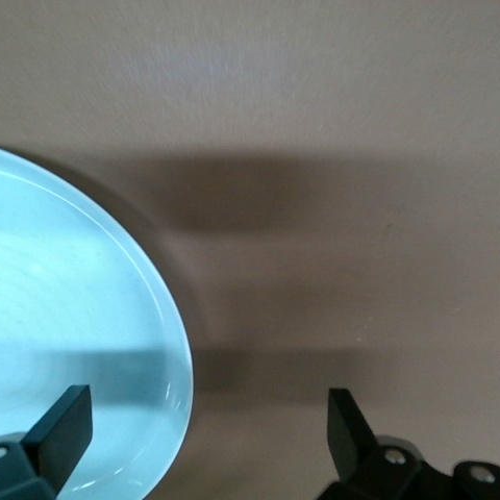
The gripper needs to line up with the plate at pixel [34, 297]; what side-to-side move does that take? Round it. 7 cm to the left
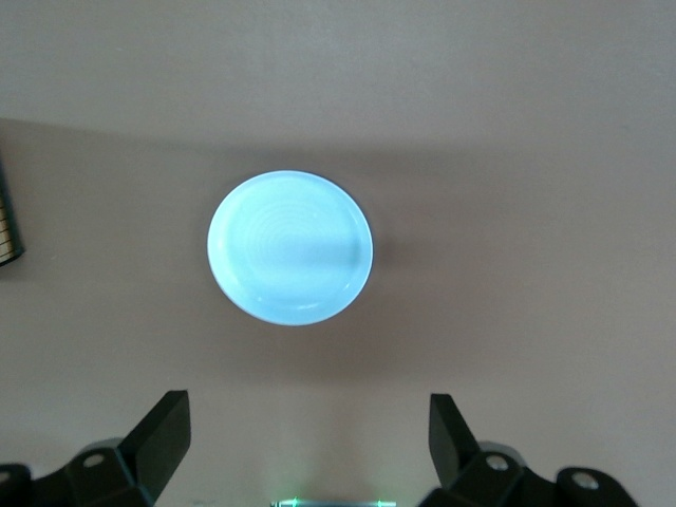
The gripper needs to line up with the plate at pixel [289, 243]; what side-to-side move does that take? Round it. 4 cm to the left
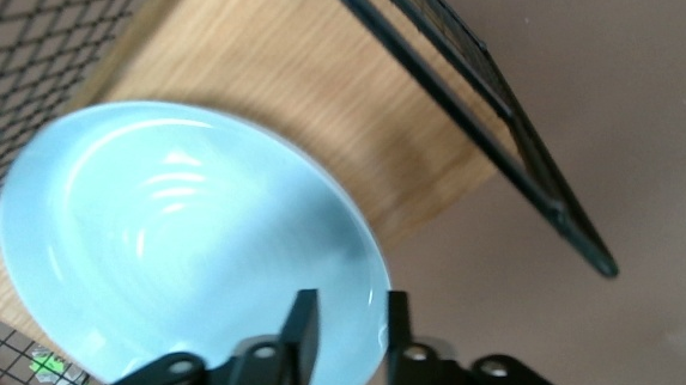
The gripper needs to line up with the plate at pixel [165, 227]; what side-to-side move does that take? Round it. 9 cm to the left
